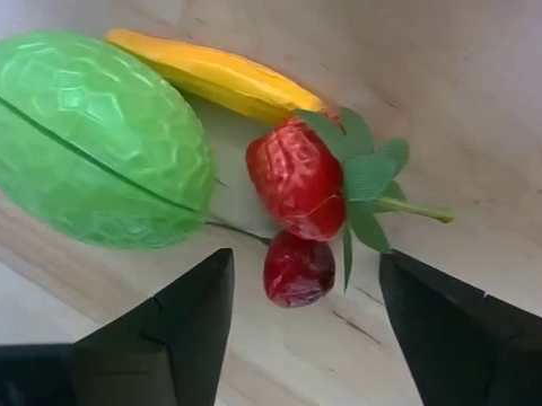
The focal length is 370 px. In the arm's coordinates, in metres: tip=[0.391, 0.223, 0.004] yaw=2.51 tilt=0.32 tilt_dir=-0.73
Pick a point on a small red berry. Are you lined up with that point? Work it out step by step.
Small red berry: at (298, 271)
Spot straight below the gripper: (317, 264)
Offset right in the picture ≈ -0.002 m
Offset up in the picture ≈ 0.003 m
Picture right, in the arm's axes = (cos(yaw), sin(yaw)) = (cos(2.51), sin(2.51)) = (-0.807, 0.590)
Picture up, in the arm's axes = (-sin(yaw), cos(yaw)) = (-0.590, -0.807)
Move = offset right · picture right + offset up · picture up = -0.002 · (-0.807, 0.590) + 0.003 · (-0.590, -0.807) = (0.000, -0.004) m
New position = tip + move = (0.391, 0.223) + (0.000, -0.004) = (0.391, 0.219) m
Length of the move = √(0.000² + (-0.004)²) = 0.004 m
Lined up (within 0.02 m)? 0.004 < 0.02, so yes
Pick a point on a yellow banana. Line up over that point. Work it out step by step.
Yellow banana: at (223, 73)
Spot straight below the gripper: (317, 264)
Offset right in the picture ≈ -0.027 m
Offset up in the picture ≈ 0.054 m
Picture right, in the arm's axes = (cos(yaw), sin(yaw)) = (cos(2.51), sin(2.51)) = (-0.807, 0.590)
Picture up, in the arm's axes = (-sin(yaw), cos(yaw)) = (-0.590, -0.807)
Move = offset right · picture right + offset up · picture up = -0.027 · (-0.807, 0.590) + 0.054 · (-0.590, -0.807) = (-0.010, -0.060) m
New position = tip + move = (0.391, 0.223) + (-0.010, -0.060) = (0.381, 0.163) m
Length of the move = √((-0.010)² + (-0.060)²) = 0.061 m
Lined up already (within 0.02 m)? 0.061 ≥ 0.02, so no
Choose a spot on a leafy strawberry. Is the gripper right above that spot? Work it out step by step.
Leafy strawberry: at (300, 179)
Spot straight below the gripper: (317, 264)
Offset right in the picture ≈ 0.001 m
Offset up in the picture ≈ 0.031 m
Picture right, in the arm's axes = (cos(yaw), sin(yaw)) = (cos(2.51), sin(2.51)) = (-0.807, 0.590)
Picture up, in the arm's axes = (-sin(yaw), cos(yaw)) = (-0.590, -0.807)
Move = offset right · picture right + offset up · picture up = 0.001 · (-0.807, 0.590) + 0.031 · (-0.590, -0.807) = (-0.019, -0.024) m
New position = tip + move = (0.391, 0.223) + (-0.019, -0.024) = (0.372, 0.199) m
Length of the move = √((-0.019)² + (-0.024)²) = 0.031 m
Lined up (within 0.02 m)? 0.031 ≥ 0.02, so no
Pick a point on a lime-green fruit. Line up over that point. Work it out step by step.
Lime-green fruit: at (80, 134)
Spot straight below the gripper: (317, 264)
Offset right in the picture ≈ -0.043 m
Offset up in the picture ≈ 0.042 m
Picture right, in the arm's axes = (cos(yaw), sin(yaw)) = (cos(2.51), sin(2.51)) = (-0.807, 0.590)
Picture up, in the arm's axes = (-sin(yaw), cos(yaw)) = (-0.590, -0.807)
Move = offset right · picture right + offset up · picture up = -0.043 · (-0.807, 0.590) + 0.042 · (-0.590, -0.807) = (0.010, -0.059) m
New position = tip + move = (0.391, 0.223) + (0.010, -0.059) = (0.401, 0.164) m
Length of the move = √(0.010² + (-0.059)²) = 0.060 m
Lined up already (within 0.02 m)? 0.060 ≥ 0.02, so no
